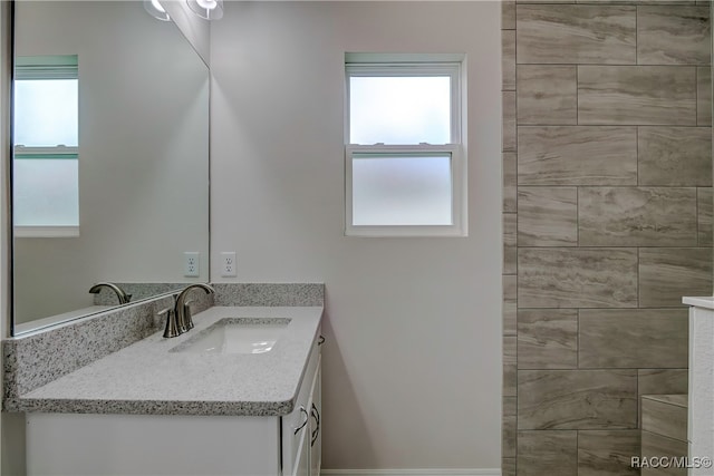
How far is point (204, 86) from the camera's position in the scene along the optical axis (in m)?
1.71

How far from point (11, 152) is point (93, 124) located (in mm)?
280

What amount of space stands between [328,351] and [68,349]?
3.56 ft

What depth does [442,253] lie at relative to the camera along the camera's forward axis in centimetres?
175

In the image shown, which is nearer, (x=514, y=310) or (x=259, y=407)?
(x=259, y=407)

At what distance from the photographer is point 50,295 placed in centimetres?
87

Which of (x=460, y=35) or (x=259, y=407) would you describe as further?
(x=460, y=35)

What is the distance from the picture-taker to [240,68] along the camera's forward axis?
174 cm

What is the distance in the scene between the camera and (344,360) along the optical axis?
5.74ft

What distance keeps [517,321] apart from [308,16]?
189 centimetres

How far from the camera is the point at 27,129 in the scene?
81 cm

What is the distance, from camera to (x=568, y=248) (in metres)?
1.75

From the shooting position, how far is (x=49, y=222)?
87 cm

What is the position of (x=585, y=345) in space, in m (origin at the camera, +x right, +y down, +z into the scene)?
(1.17, 0.55, 1.75)

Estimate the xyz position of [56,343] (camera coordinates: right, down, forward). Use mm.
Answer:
(-769, 271, 871)

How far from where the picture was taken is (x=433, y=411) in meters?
1.75

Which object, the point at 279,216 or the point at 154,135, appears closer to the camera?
the point at 154,135

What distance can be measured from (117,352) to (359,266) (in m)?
1.04

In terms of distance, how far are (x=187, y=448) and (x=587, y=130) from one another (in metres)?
2.11

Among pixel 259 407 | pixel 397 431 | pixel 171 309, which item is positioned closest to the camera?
pixel 259 407

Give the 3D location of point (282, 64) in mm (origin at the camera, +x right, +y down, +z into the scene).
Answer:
(-378, -887, 1735)

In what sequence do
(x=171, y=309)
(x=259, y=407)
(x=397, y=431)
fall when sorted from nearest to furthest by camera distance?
(x=259, y=407) → (x=171, y=309) → (x=397, y=431)

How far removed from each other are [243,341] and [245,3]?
5.46 ft
